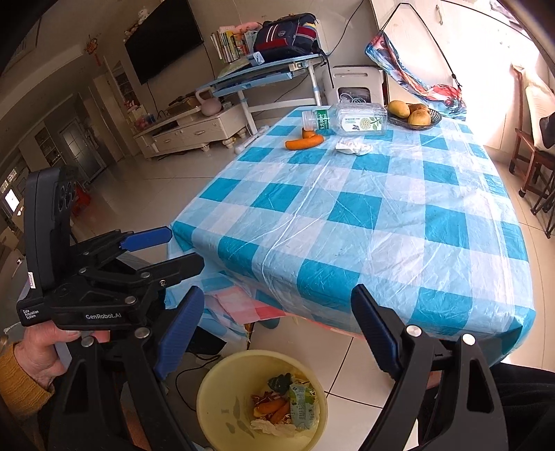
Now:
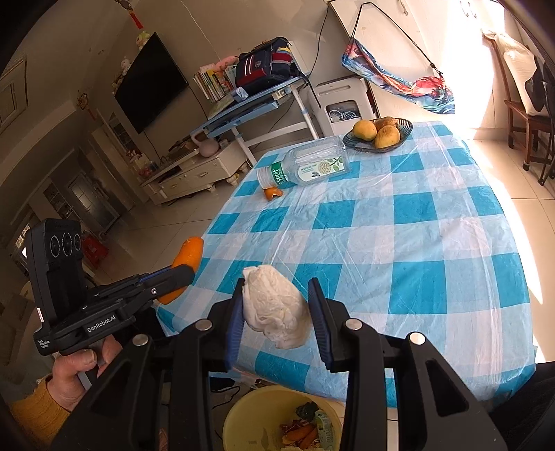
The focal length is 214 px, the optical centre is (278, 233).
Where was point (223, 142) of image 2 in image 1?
[226, 103]
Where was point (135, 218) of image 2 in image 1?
[122, 169]
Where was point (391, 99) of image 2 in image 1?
[404, 96]
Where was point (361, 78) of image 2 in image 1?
[381, 70]
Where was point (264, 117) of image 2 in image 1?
[274, 86]
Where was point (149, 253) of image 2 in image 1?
[131, 205]
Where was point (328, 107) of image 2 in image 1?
[340, 89]
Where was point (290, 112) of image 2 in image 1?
[301, 87]
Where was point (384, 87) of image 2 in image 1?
[401, 83]
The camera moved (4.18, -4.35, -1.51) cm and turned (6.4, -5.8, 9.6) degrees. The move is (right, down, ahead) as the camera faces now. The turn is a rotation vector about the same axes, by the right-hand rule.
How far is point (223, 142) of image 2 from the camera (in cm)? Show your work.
Match in image 1: (226, 103)
Lens distortion: too large to triangulate
Depth ≈ 164.4 cm
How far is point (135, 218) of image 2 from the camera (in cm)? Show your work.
Match in image 1: (122, 169)
Lens distortion: too large to triangulate
Depth ≈ 306.8 cm
